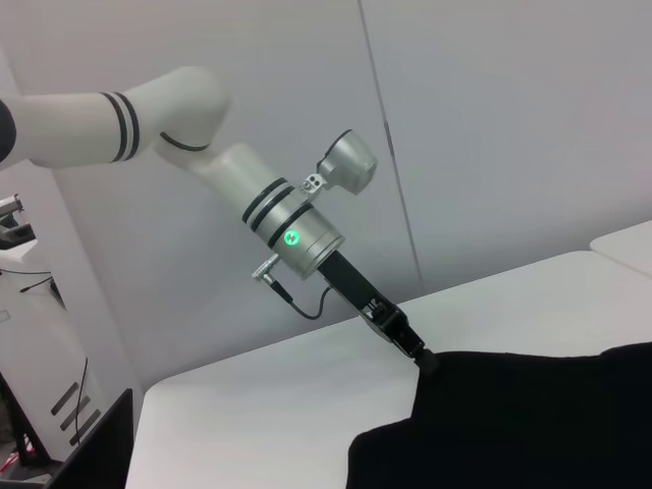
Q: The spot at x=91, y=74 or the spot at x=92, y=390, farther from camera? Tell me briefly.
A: The spot at x=92, y=390, by depth.
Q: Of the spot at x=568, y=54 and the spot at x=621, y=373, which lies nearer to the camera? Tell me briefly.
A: The spot at x=621, y=373 is the nearer one.
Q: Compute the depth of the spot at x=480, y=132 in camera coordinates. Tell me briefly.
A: It's roughly 0.787 m from the lens.
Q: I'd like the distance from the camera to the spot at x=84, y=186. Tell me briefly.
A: 0.722 m or so.
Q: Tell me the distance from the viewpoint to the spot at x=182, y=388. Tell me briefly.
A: Depth: 0.732 m.
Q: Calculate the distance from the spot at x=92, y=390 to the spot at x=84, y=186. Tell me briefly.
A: The distance is about 1.523 m.
